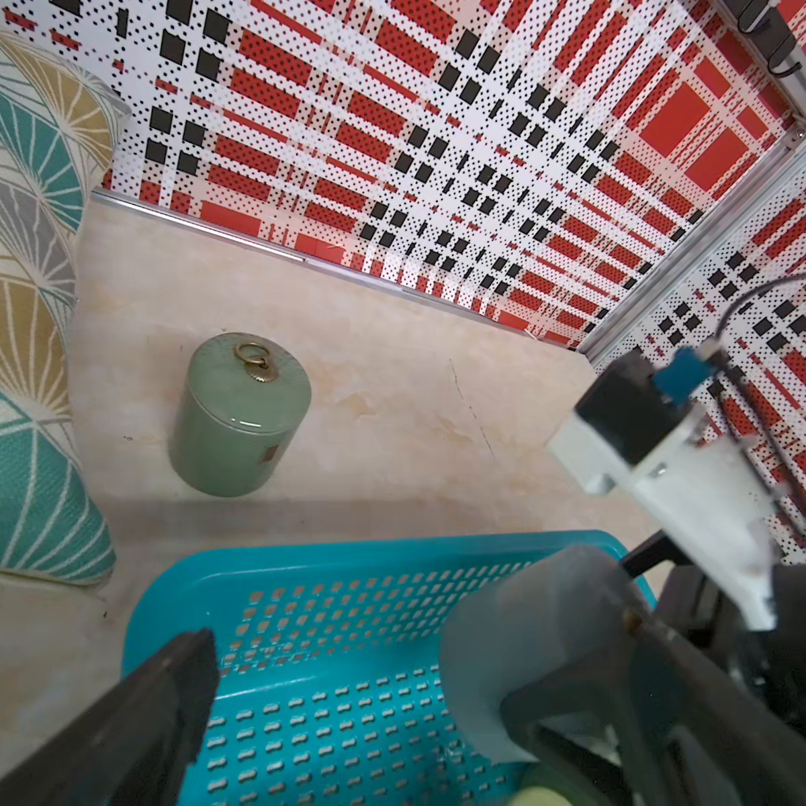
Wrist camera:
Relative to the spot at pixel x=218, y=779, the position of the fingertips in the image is higher.
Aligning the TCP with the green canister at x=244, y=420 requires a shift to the left.
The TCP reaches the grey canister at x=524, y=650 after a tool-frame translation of 45 mm to the right, 94 mm down and 68 mm forward.
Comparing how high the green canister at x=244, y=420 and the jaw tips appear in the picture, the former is higher.
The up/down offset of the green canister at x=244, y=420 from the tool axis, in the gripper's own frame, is 53 mm down.
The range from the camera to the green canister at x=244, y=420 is 286 mm.
